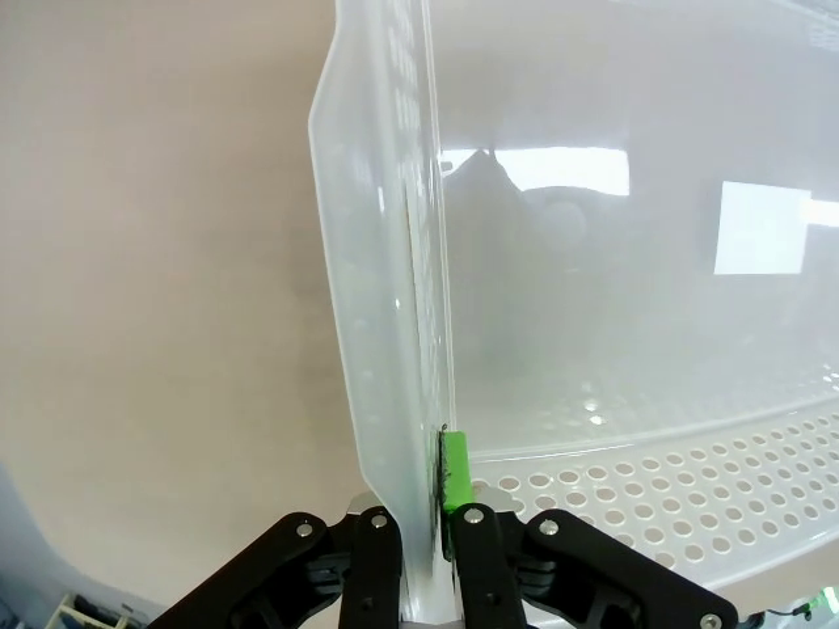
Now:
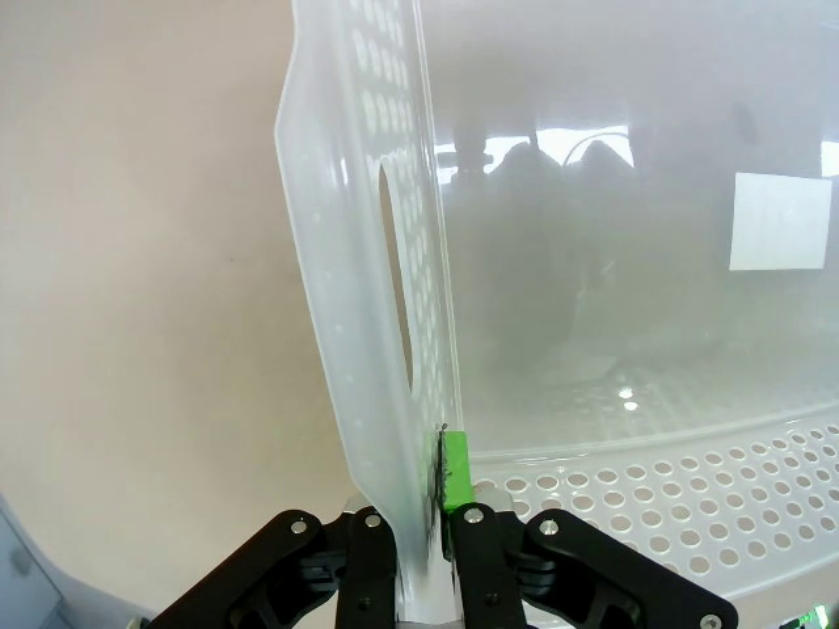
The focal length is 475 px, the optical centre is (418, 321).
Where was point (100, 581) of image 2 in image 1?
[157, 590]
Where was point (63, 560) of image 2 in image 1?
[99, 562]
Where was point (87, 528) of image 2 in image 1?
[177, 527]
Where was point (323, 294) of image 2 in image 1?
moved
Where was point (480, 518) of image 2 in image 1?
on the gripper
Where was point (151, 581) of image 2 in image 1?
hidden
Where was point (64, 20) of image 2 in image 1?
out of view
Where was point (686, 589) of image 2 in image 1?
on the gripper
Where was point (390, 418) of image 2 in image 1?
moved
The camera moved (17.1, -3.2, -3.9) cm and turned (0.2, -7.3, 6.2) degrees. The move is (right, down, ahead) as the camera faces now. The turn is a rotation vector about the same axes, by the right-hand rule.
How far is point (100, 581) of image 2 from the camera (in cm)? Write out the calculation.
Match in image 1: (157, 590)
Lens distortion: too large to triangulate
Depth ≈ 33.2 cm
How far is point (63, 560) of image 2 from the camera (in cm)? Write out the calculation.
Match in image 1: (99, 562)
Lens distortion: too large to triangulate
Depth ≈ 33.6 cm
